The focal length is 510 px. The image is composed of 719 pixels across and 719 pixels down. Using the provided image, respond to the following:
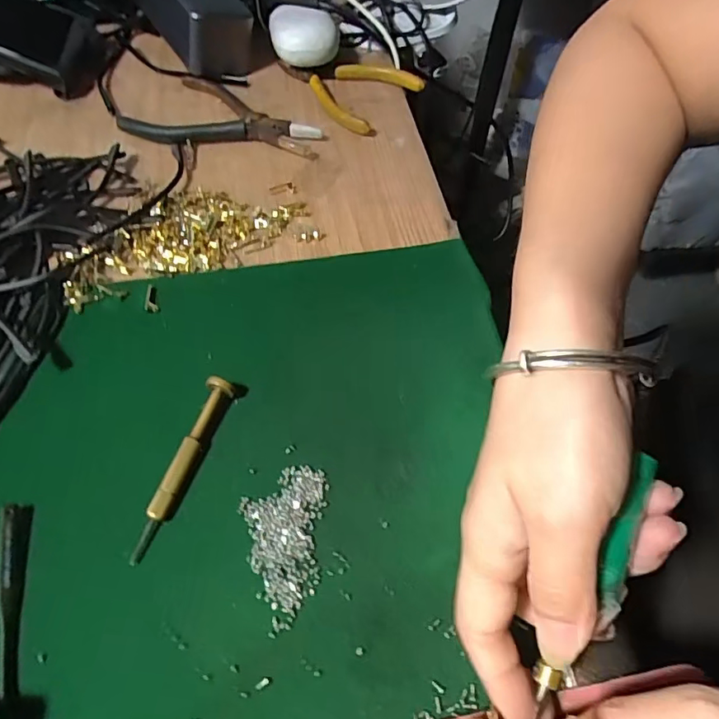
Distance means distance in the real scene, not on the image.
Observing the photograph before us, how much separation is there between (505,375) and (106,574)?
0.657 feet

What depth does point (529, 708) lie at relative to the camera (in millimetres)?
182

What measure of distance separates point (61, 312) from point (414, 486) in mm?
232

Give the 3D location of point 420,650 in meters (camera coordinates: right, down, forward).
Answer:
(0.026, 0.124, 0.217)

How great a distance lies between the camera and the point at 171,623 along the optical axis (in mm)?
222

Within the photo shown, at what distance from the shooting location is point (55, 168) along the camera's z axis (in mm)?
381

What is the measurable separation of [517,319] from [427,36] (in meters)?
0.39

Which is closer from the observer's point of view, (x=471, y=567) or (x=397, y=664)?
(x=471, y=567)

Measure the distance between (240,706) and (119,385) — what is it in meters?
0.17

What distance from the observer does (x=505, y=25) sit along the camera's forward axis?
98.3 cm

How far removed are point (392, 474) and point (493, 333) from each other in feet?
0.34

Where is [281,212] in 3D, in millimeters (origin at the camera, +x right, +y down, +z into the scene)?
(-53, -101, 351)

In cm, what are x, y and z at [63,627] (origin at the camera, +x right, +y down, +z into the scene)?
(-12.9, 11.7, 22.3)

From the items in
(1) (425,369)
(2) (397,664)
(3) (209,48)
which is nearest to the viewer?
(2) (397,664)

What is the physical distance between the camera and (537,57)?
1220 millimetres

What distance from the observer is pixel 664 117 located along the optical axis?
224mm

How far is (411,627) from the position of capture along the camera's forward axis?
22.2 cm

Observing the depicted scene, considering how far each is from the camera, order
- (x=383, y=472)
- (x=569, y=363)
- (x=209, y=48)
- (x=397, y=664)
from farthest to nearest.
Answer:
1. (x=209, y=48)
2. (x=383, y=472)
3. (x=397, y=664)
4. (x=569, y=363)

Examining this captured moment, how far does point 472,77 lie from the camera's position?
1328 mm

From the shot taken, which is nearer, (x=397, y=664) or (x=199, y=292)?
(x=397, y=664)

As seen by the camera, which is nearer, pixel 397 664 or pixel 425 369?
pixel 397 664

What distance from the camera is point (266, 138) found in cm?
39.3

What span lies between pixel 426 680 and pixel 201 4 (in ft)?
1.53
